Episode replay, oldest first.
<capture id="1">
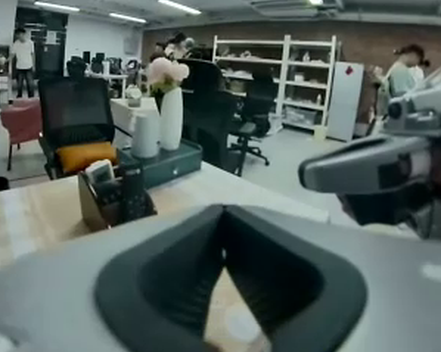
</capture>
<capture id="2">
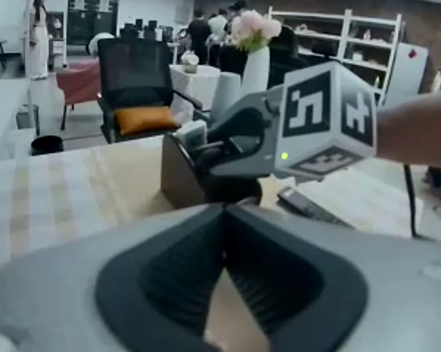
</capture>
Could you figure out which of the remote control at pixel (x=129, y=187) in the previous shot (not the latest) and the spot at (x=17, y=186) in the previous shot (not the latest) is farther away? spot at (x=17, y=186) in the previous shot (not the latest)
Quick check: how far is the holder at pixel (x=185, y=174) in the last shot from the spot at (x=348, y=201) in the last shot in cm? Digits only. 35
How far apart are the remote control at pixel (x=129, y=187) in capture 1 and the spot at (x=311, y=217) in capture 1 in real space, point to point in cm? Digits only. 44
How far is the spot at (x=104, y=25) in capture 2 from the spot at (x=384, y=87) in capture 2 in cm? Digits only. 604
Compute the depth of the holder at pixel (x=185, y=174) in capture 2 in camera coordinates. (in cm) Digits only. 33
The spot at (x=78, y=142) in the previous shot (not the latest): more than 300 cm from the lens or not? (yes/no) No.
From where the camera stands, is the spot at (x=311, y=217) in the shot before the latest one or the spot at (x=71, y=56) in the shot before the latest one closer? spot at (x=311, y=217) in the shot before the latest one
